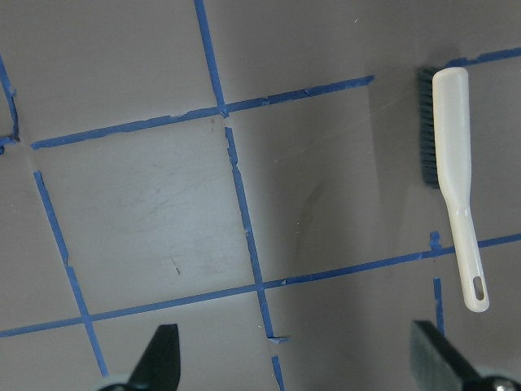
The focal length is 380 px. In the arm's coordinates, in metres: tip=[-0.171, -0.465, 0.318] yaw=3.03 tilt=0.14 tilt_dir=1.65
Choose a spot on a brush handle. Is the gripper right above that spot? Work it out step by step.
Brush handle: at (451, 112)
Spot straight below the gripper: (265, 179)
Error right in the image ≈ 0.205 m
Error up in the image ≈ 0.083 m
Image right, in the arm's axes = (cos(yaw), sin(yaw)) = (cos(3.03), sin(3.03)) = (-0.994, 0.111)
Image up, in the arm's axes = (-sin(yaw), cos(yaw)) = (-0.111, -0.994)
Move = error right × image right + error up × image up = 0.205 × (-0.994, 0.111) + 0.083 × (-0.111, -0.994) = (-0.213, -0.060) m
Target = tip + move = (-0.171, -0.465) + (-0.213, -0.060) = (-0.384, -0.525) m
Distance to move = √((-0.213)² + (-0.060)²) = 0.221 m
Lined up (within 0.02 m)? 0.221 ≥ 0.02, so no
